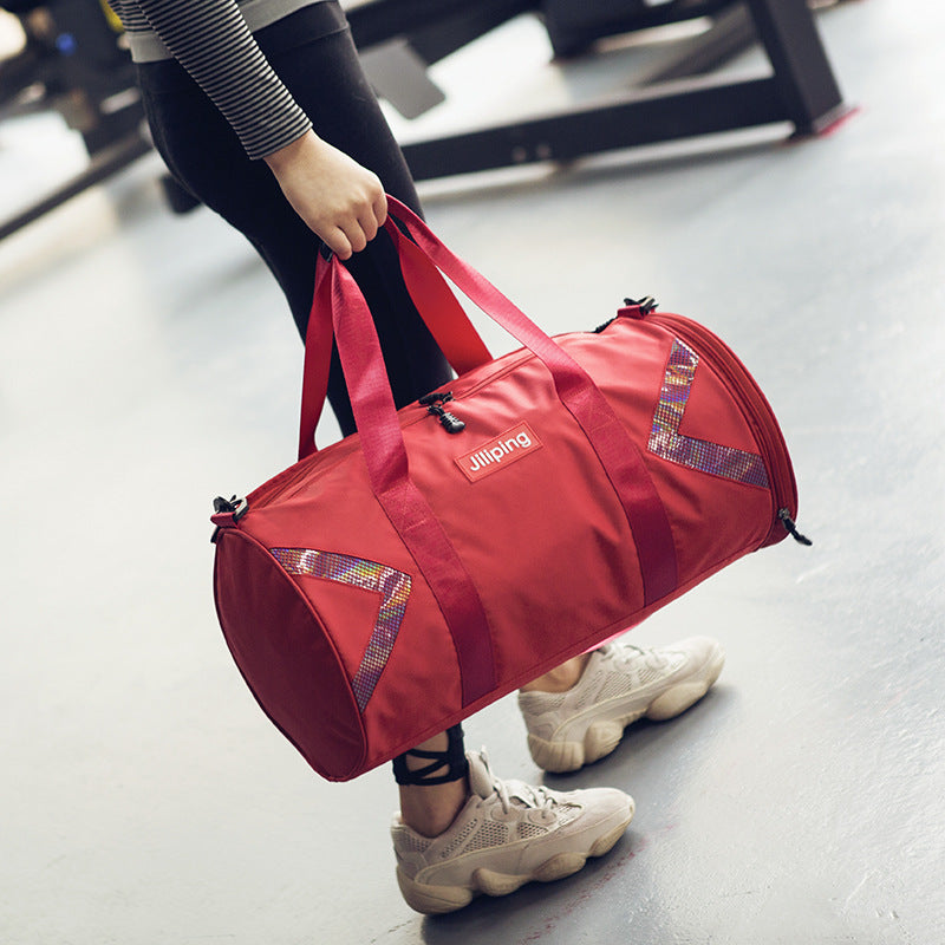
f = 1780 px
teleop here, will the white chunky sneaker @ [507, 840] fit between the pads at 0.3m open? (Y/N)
Y.
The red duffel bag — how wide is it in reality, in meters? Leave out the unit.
0.49
